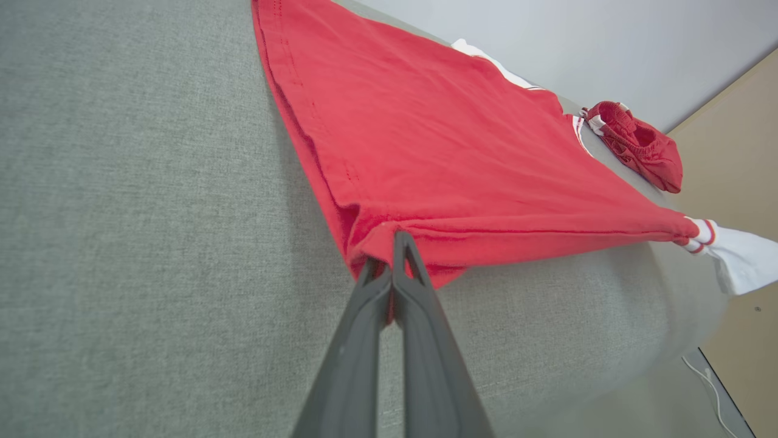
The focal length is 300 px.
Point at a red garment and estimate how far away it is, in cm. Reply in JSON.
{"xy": [644, 148], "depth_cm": 42.1}
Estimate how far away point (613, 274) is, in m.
0.273
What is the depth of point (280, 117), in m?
0.177
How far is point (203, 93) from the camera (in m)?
0.161
